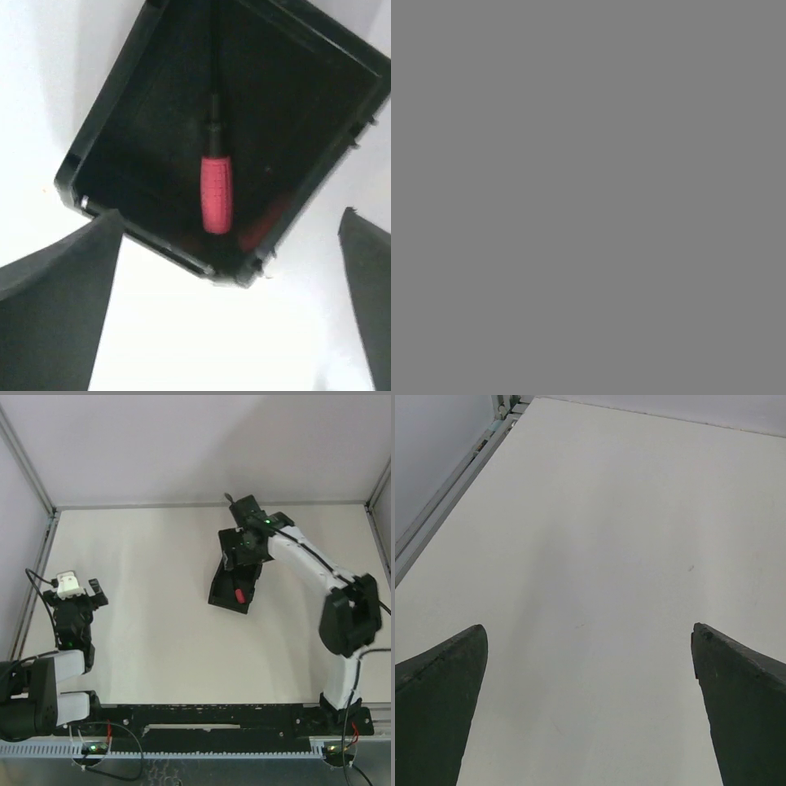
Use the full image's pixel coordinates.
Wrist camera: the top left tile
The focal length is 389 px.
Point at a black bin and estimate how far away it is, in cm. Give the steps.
Location: (104, 111)
Edge pixels: (117, 56), (319, 187)
Size in the image = √((319 − 117)² + (187 − 56)²) = 241 px
Physical size ≈ 11.8 cm
Depth = focal length × physical size ÷ size in the image = 389 × 11.8 ÷ 241 = 19.0 cm
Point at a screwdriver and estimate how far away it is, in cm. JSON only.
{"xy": [215, 193], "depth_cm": 25.9}
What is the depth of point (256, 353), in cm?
34.0
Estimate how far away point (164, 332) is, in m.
0.332
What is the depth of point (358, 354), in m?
0.342
